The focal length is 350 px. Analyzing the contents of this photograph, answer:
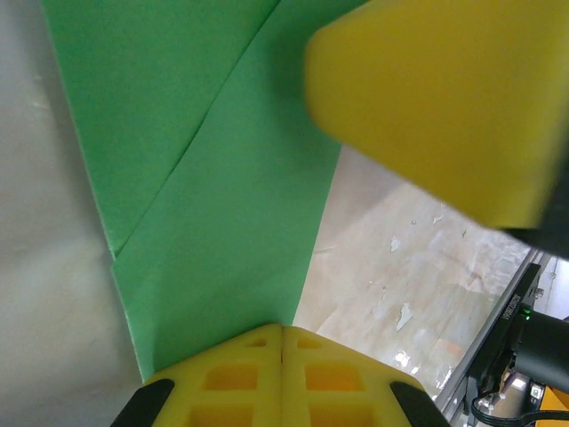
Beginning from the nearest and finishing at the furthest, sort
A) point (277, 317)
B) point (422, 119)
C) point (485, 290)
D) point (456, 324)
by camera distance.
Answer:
point (422, 119), point (277, 317), point (456, 324), point (485, 290)

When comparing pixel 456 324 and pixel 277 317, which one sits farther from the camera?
pixel 456 324

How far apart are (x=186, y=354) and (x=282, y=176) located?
0.043 meters

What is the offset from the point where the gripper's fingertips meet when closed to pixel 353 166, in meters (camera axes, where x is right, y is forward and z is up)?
(0.022, 0.011, 0.049)

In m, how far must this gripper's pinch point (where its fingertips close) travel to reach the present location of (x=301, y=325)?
0.012

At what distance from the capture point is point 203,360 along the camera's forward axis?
0.071 m

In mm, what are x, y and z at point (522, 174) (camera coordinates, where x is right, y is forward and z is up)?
(29, 42, 5)

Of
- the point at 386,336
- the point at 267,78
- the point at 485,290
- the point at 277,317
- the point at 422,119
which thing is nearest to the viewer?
the point at 422,119

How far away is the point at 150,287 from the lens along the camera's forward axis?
0.063 metres

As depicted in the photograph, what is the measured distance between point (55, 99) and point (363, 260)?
0.326 feet

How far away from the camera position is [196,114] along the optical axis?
6.1 cm

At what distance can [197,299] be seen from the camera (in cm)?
7.1

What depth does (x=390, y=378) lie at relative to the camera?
6.5 centimetres

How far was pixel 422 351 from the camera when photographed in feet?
0.618

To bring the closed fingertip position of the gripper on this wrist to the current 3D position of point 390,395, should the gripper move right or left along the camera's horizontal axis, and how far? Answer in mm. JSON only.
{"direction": "right", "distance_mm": 18}

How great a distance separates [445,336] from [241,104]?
20.7 cm

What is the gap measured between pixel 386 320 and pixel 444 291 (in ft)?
0.219

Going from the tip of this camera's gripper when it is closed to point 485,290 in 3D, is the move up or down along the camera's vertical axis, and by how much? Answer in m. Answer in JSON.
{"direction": "down", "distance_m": 0.022}

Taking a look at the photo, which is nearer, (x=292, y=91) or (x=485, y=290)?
(x=292, y=91)

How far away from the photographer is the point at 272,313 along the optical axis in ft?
0.293

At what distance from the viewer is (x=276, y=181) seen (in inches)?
3.05

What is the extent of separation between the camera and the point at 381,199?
0.121 meters

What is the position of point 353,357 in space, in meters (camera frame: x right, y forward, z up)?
(0.016, 0.073, -0.030)

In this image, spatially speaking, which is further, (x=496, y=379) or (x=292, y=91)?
(x=496, y=379)

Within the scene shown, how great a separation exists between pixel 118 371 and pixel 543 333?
0.378 meters

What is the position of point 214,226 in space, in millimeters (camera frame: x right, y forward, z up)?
(-13, 69, -2)

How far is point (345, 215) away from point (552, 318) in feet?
1.120
